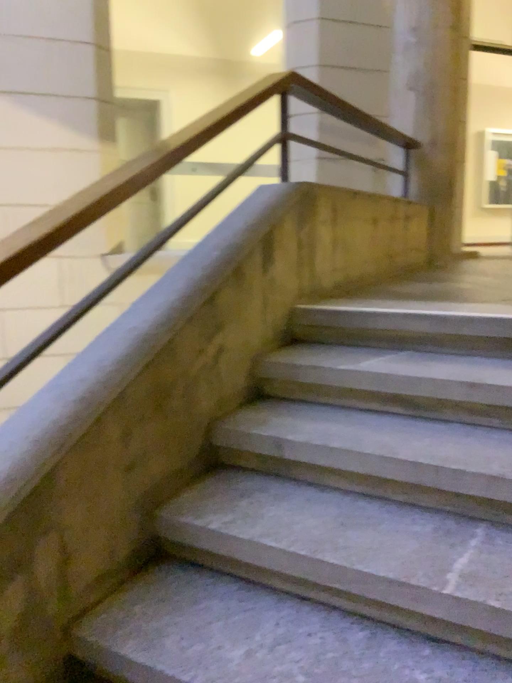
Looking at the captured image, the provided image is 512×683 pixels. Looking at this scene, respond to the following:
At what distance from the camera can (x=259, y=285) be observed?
213cm

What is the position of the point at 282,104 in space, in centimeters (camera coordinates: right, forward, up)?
(12, 247, 99)

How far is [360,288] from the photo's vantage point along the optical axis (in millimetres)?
3086

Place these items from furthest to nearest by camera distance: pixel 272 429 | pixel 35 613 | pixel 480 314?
pixel 480 314 > pixel 272 429 > pixel 35 613

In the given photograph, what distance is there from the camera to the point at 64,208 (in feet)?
4.84

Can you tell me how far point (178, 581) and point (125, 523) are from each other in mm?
212

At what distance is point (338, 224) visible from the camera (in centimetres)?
281

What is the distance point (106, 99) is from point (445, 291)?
3105 mm

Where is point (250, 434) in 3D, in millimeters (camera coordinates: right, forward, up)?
(-13, 1832, -323)

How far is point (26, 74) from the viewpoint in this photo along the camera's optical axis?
13.9 ft

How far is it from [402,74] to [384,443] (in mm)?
3580

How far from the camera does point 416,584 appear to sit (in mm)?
1271

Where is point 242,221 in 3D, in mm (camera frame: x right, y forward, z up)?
(-48, 2266, 445)

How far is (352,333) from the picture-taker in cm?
228

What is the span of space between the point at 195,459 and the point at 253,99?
4.44 feet

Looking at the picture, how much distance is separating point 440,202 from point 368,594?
3.88 meters

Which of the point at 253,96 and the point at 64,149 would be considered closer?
the point at 253,96

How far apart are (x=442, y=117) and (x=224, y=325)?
3.61 m

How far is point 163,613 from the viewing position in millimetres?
1394

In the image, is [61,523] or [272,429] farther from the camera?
[272,429]

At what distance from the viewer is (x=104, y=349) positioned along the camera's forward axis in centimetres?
168

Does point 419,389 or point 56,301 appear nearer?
point 419,389

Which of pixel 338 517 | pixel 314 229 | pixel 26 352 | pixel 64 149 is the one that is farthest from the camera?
pixel 64 149
